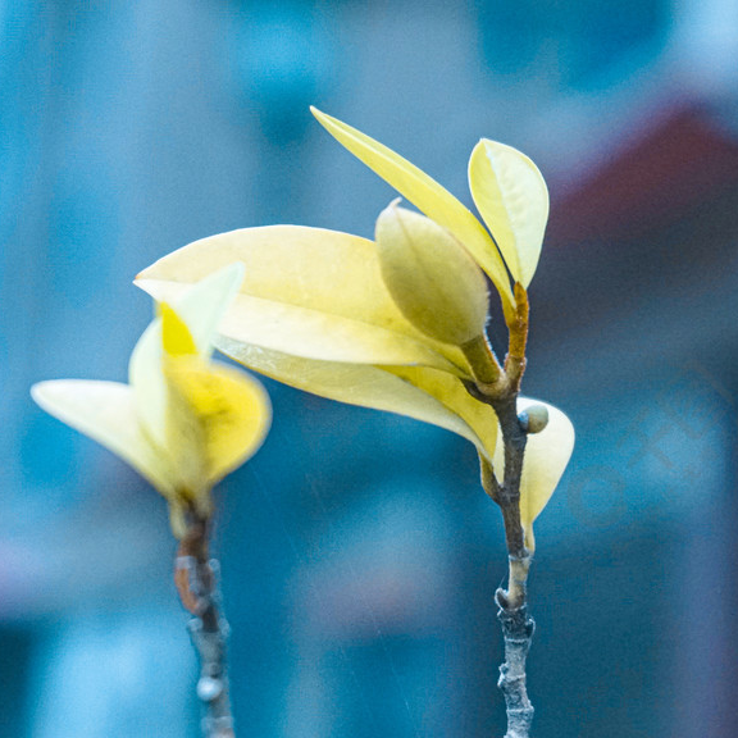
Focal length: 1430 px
The camera sees the plant sprout seen at [409, 335] at a depth of 23.4 cm.
The brown stem seen at [511, 511] has a depth from the camera of 22.9 cm.
Relative to the camera, the unopened flower bud seen at [431, 276] sits at a depth of 21.6 cm.
Seen from the camera, the yellow-green leaf seen at [304, 297] lies at a depth of 23.8 cm.
The spot at pixel [510, 192] is at a depth of 23.5 cm.
Seen from the camera, the spot at pixel [511, 244] lies at a depth of 23.5 cm.
The brown stem seen at [511, 511] lies at a distance from the plant sprout seen at [409, 335] of about 3.3 cm.
